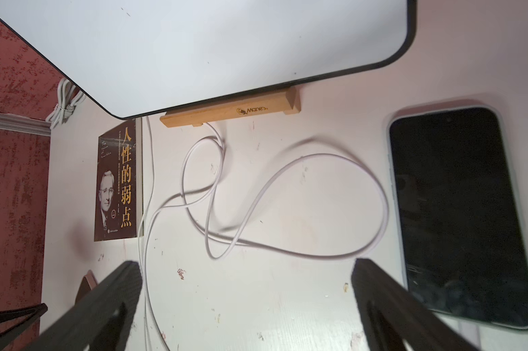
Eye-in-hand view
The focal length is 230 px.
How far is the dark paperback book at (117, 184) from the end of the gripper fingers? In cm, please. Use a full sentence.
Measured from the fingertips, the dark paperback book at (117, 184) is 42.2 centimeters away.

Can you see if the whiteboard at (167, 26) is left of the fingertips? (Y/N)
Y

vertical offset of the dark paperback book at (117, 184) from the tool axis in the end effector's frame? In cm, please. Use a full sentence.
For the arm to point straight at the dark paperback book at (117, 184), its up/down shift in the tool frame is 17.1 centimeters down.

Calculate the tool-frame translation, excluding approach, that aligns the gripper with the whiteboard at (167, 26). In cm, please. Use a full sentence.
The sideways and vertical offset from the gripper's axis to the whiteboard at (167, 26) is 7.4 centimeters left and 8.5 centimeters up.

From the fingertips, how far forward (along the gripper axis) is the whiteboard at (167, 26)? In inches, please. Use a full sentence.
Along the tool axis, the whiteboard at (167, 26) sits beyond the tool tip by 6.9 inches.

